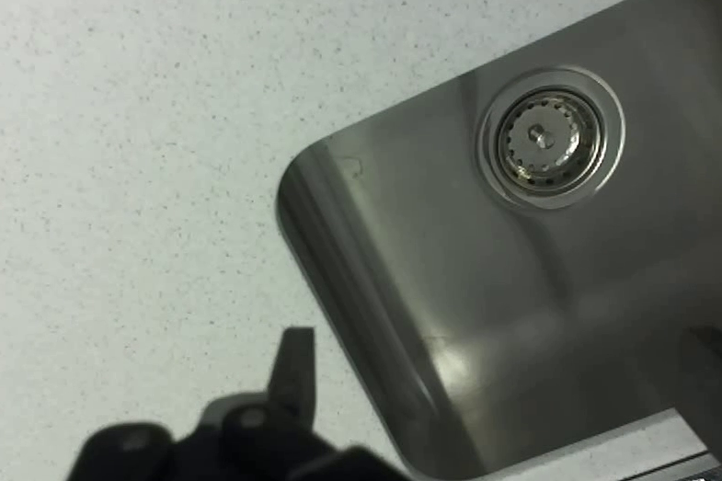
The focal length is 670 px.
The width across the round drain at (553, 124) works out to 12 centimeters.
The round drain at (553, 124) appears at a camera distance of 55 centimeters.
